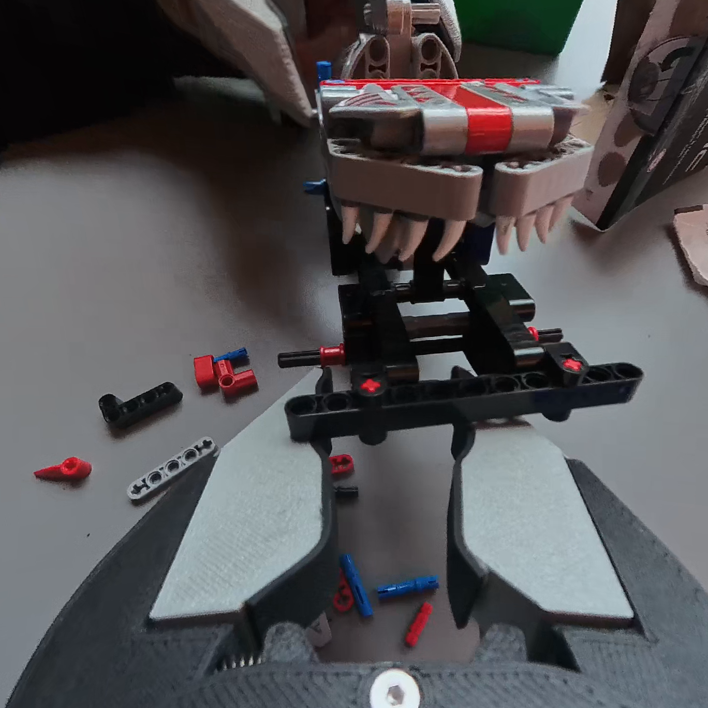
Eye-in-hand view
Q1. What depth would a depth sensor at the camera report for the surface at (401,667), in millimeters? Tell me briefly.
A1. 47 mm or so.

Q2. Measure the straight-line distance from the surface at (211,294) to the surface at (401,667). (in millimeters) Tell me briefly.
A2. Somewhere around 209 mm.

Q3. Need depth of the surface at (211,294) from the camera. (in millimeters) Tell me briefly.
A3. The depth is 230 mm.

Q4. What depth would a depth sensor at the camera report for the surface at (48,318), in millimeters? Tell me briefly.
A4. Somewhere near 228 mm.

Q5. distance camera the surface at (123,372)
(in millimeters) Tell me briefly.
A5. The camera is 209 mm from the surface at (123,372).

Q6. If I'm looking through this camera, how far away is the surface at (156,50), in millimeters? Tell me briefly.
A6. About 278 mm.

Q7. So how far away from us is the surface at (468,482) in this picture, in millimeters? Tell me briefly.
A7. The depth is 82 mm.

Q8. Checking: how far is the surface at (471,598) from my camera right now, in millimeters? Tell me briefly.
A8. I'd estimate 65 mm.

